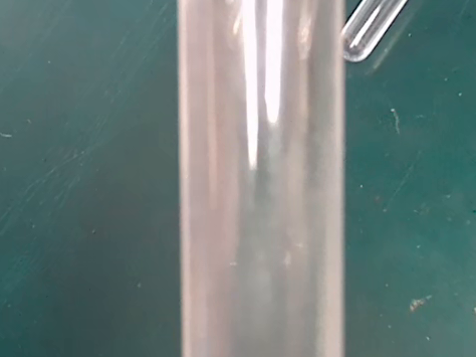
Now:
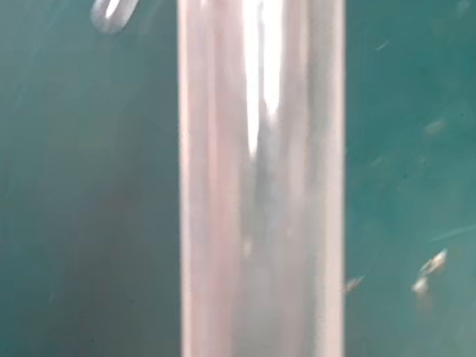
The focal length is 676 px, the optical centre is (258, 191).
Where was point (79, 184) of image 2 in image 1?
[172, 187]
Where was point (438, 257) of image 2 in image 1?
out of view
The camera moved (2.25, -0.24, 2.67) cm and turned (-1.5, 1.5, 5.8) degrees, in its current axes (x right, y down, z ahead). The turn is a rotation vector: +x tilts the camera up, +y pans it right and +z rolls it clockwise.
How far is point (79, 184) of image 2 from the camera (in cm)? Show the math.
Match in image 1: (172, 187)
Lens distortion: small
With the camera's turn undone = (172, 187) rotated by (1.5, -1.5, -5.8) degrees = (153, 179)
Disparity in x = 153 - 79 = 74 px
Pixels from centre = 153 - 258 = -105 px
Depth = (focal length × move right - pixels from centre × move ahead) / disparity = (676 × 2.25 - (-105) × 2.67) / 74 = (1521 - (-280.35)) / 74 = 1801.35 / 74 = 24.3 cm
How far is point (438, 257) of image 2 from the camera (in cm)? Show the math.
Match in image 1: out of view, so can't triangulate
Depth by eye ≈ 19.8 cm
